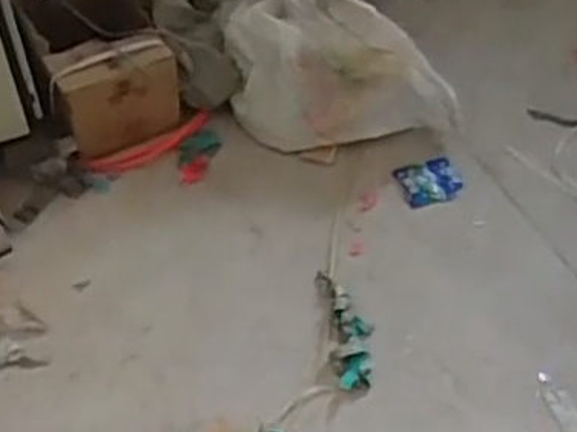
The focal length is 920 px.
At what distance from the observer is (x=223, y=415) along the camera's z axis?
158.7cm

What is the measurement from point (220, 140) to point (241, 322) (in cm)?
51.1

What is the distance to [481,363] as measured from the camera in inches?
65.40

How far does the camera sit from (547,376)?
1638 mm

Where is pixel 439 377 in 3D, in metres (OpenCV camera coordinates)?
(0.271, 0.290, 1.650)

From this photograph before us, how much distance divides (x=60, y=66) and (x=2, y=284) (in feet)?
1.489

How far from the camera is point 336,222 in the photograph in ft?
6.146

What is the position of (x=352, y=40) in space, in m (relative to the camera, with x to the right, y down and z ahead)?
(0.133, -0.367, 1.907)

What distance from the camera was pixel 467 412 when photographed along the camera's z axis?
1.606 m

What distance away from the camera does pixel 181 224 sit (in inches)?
76.56

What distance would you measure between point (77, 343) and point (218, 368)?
0.278 m

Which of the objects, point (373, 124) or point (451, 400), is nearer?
point (451, 400)

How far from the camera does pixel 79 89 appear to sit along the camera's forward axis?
6.245 ft

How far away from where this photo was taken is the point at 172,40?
1929 mm

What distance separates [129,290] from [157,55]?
0.496 m

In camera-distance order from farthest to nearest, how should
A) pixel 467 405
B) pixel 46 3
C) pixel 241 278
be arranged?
pixel 46 3 → pixel 241 278 → pixel 467 405

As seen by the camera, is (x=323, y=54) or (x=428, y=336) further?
(x=323, y=54)

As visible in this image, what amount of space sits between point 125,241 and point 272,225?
309 mm

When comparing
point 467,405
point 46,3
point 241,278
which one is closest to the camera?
point 467,405

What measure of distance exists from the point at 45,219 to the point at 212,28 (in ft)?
1.811

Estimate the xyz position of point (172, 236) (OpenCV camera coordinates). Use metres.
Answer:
(-0.241, 0.043, 1.913)

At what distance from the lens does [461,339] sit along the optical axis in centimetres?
168.7
